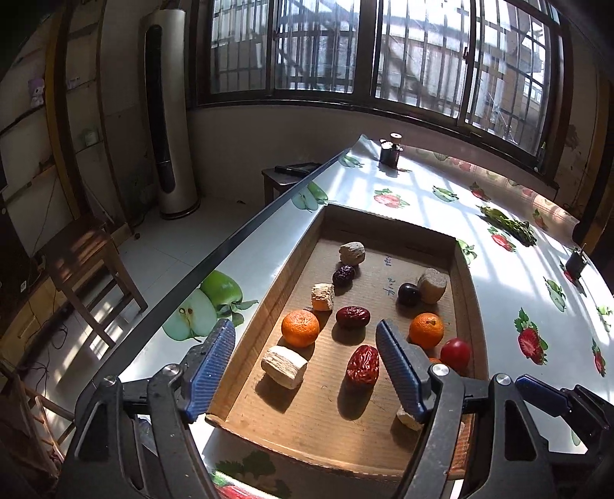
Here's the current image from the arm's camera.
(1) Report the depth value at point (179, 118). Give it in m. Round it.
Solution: 1.3
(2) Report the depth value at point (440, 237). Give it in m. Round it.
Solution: 0.3
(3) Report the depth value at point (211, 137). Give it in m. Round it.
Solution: 1.6
